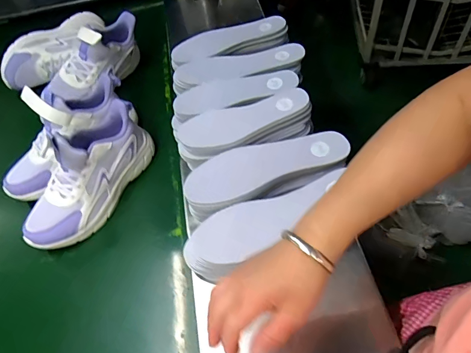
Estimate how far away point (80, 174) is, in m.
0.521
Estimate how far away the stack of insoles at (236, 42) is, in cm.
70.8
